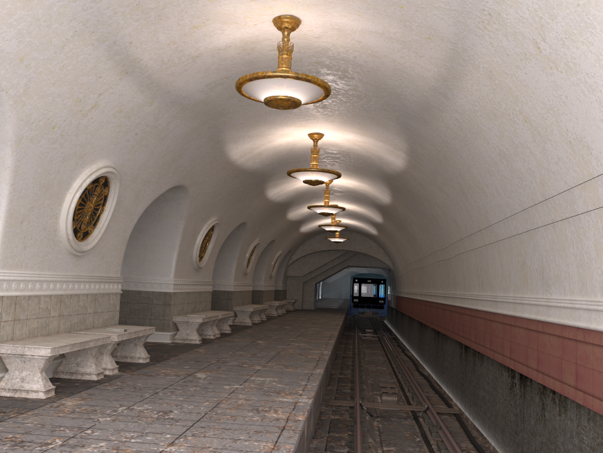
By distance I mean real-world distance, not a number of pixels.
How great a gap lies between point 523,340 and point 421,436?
11.0ft

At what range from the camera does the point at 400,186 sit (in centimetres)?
1339

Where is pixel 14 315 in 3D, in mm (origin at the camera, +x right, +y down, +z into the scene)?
(-3012, 933, 6415)

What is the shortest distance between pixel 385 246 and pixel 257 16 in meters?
21.8

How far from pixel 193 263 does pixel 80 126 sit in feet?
22.6

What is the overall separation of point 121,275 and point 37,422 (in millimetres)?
7268

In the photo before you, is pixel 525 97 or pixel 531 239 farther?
pixel 531 239

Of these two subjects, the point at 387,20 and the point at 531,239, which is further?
the point at 531,239

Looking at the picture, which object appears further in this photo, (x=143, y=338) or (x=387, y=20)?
(x=143, y=338)

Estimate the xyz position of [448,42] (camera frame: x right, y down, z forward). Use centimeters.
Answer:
(138, -172, 578)

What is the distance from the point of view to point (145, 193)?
9346 millimetres

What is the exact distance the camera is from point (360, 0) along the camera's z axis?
19.1 feet

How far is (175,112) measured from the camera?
26.8 ft

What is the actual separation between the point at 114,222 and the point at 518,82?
227 inches

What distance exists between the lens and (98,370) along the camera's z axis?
728 cm

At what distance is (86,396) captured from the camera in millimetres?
6188

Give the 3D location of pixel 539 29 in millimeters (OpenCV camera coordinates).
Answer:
(1721, -1422, 4478)

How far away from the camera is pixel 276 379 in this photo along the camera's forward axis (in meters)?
7.96

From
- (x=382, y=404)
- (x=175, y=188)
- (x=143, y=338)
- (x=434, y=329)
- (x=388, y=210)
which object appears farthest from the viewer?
(x=388, y=210)

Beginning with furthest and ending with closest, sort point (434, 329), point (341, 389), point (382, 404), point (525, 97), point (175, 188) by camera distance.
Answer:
1. point (434, 329)
2. point (341, 389)
3. point (382, 404)
4. point (175, 188)
5. point (525, 97)

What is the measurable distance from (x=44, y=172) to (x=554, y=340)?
5.59 metres

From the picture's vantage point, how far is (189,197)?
37.1ft

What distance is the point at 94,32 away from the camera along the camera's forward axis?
18.4 ft
